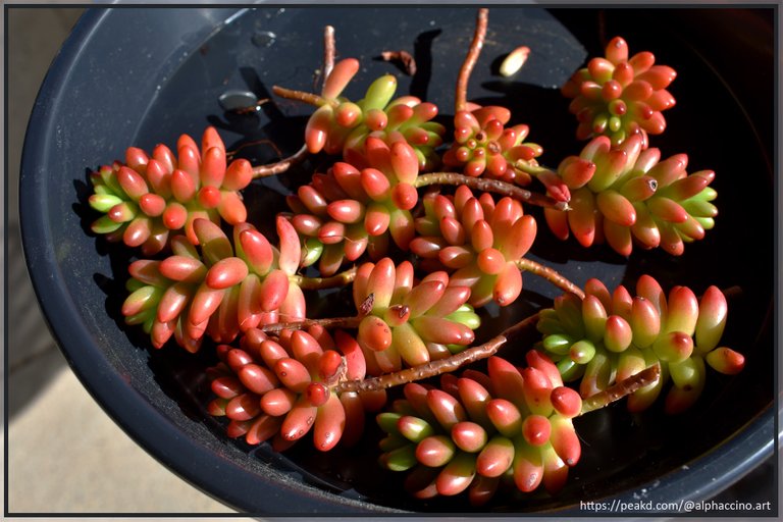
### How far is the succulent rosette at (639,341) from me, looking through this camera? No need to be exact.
The depth is 32 cm.

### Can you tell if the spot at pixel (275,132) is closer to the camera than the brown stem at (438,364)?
no

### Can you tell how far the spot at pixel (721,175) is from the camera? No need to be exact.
Looks like 38 cm.

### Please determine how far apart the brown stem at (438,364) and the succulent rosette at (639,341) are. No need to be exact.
Approximately 5 cm.

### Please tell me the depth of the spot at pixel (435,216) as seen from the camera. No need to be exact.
I'd say 34 cm.

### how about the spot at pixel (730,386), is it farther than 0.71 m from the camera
no

